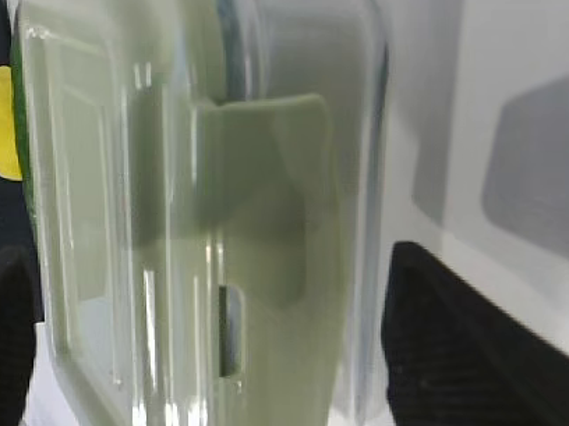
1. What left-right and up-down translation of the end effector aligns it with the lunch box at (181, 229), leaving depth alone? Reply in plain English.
Lining the jaws up with the lunch box at (181, 229) requires a translation of 0.4 cm to the left and 1.2 cm up.
